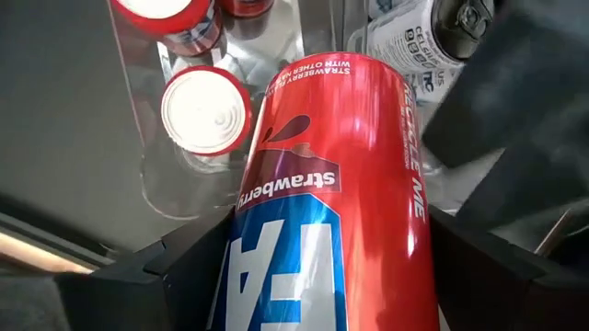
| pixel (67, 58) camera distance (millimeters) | 282 |
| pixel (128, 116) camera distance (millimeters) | 305 |
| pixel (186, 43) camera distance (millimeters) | 234 |
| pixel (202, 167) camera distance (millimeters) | 331 |
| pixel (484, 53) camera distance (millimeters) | 71 |
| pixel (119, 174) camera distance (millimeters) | 315 |
